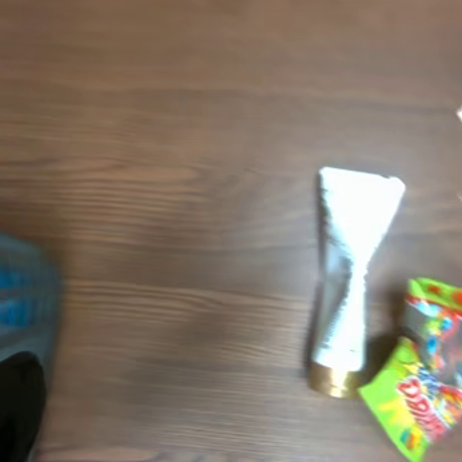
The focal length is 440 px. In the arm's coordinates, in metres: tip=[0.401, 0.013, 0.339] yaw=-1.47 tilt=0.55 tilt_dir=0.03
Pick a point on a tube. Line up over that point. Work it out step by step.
Tube: pixel (361, 195)
Where the gripper would land: (250, 290)
Offset right in the picture ≈ 0.109 m
Offset up in the picture ≈ 0.096 m
Picture right, in the arm's axes = (cos(yaw), sin(yaw)) = (cos(-1.47), sin(-1.47)) = (0.101, -0.995)
Picture up, in the arm's axes = (-sin(yaw), cos(yaw)) = (0.995, 0.101)
Move = offset right × picture right + offset up × picture up = 0.109 × (0.101, -0.995) + 0.096 × (0.995, 0.101) = (0.107, -0.099) m
Goal = tip + move = (0.401, 0.013) + (0.107, -0.099) = (0.508, -0.086) m
Distance to move = √(0.107² + (-0.099)²) = 0.146 m
Lined up already (within 0.02 m)? 0.146 ≥ 0.02, so no
